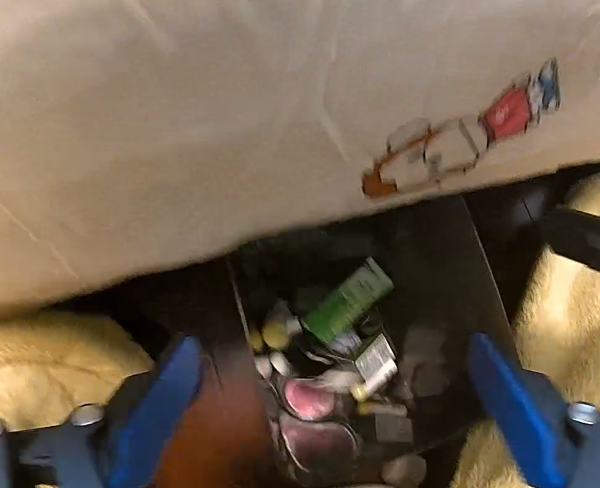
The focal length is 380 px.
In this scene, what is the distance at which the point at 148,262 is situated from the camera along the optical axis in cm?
23.0

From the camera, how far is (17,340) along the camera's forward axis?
0.238 meters

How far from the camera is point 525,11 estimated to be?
121 millimetres

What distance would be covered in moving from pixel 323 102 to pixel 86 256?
15.6 cm

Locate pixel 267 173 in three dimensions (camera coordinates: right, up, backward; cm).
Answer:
(-1.6, 3.4, -18.5)

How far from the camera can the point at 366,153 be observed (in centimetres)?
19.4

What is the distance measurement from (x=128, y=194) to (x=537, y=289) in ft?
1.121

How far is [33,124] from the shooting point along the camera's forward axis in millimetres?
104

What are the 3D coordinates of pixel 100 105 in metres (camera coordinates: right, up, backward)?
(-0.068, 0.045, -0.111)

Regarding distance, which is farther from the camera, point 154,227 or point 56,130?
point 154,227

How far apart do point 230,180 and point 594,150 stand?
312 millimetres

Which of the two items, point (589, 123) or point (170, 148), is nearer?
point (170, 148)

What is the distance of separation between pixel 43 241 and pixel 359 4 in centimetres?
18.2

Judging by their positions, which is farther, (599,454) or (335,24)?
(335,24)

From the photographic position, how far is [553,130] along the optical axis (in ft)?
0.718

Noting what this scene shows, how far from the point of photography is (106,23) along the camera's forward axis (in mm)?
84

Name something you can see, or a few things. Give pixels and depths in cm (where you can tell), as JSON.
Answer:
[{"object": "dark bin", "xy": [462, 280]}, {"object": "trash", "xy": [338, 349]}, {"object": "large cream pillow", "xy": [226, 43], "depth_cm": 11.0}, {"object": "green carton", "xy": [347, 309]}]

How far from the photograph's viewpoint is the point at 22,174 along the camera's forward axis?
0.122m
